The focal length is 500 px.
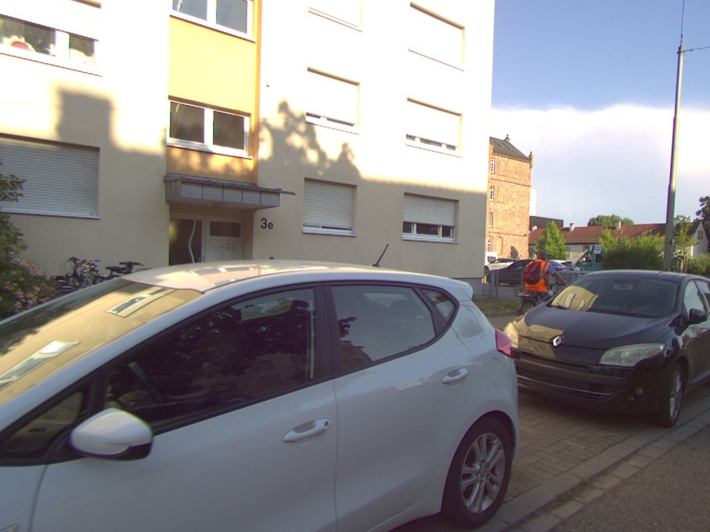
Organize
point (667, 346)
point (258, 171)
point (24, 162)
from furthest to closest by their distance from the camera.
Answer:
point (258, 171)
point (24, 162)
point (667, 346)

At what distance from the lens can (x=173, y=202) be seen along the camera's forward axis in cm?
1126

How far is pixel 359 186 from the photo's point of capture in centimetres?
1392

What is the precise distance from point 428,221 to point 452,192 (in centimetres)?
133

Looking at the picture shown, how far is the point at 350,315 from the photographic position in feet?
11.6

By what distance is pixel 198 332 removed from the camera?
3.19 meters

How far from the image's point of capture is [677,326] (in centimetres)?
499

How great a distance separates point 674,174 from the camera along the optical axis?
2061cm

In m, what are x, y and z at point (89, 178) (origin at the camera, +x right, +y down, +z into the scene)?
(-5.34, -1.68, 10.03)

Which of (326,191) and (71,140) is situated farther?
(326,191)

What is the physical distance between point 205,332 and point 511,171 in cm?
7735

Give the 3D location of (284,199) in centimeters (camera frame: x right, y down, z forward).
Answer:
(-177, -160, 1252)

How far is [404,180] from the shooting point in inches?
586

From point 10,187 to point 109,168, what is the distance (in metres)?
1.72

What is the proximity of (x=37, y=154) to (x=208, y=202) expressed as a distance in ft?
11.2

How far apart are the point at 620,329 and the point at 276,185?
9187 mm

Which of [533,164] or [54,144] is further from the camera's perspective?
[533,164]

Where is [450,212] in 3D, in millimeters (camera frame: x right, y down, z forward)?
(3168, -1685, 16336)

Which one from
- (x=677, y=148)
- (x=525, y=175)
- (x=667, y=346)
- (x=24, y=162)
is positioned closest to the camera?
(x=667, y=346)

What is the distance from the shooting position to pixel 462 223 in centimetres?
1649

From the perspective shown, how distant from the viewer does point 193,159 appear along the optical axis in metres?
11.4

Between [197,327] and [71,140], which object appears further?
[71,140]

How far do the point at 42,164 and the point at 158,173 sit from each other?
2114 millimetres
